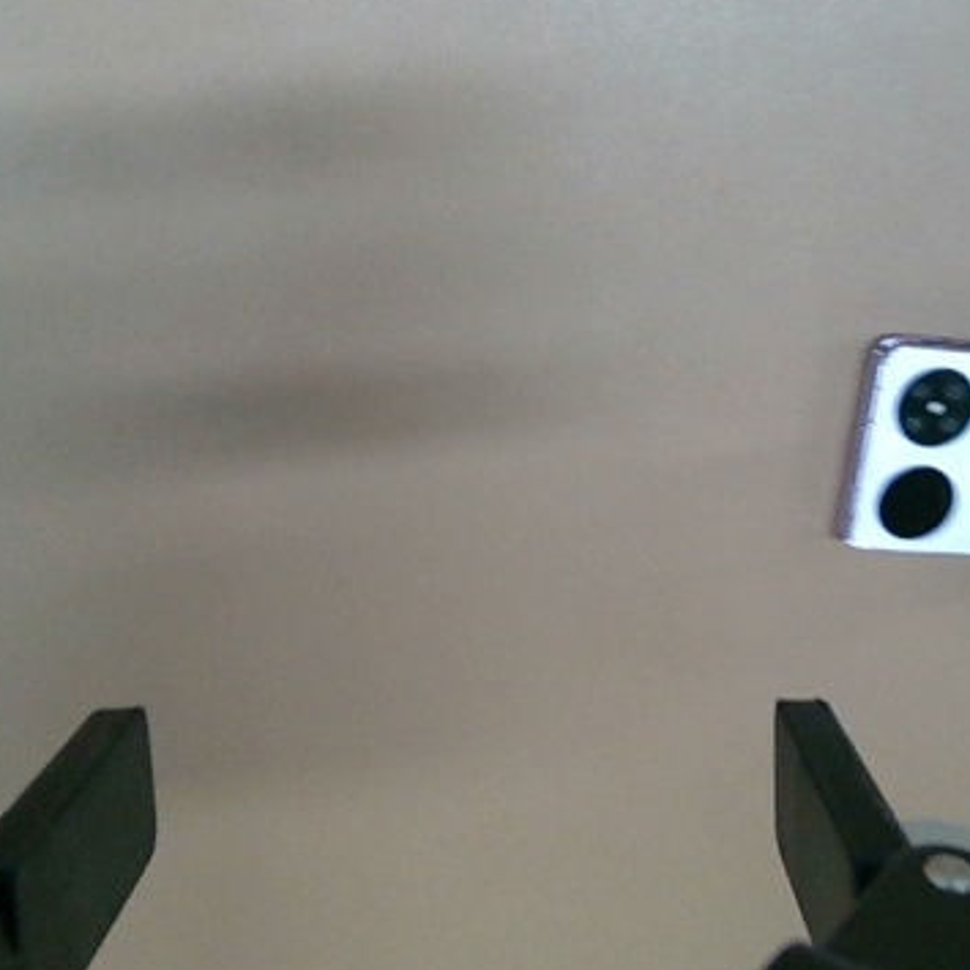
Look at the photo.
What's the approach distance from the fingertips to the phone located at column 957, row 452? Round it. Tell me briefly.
24 cm forward.
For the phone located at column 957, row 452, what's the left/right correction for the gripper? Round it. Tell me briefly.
18 cm right.
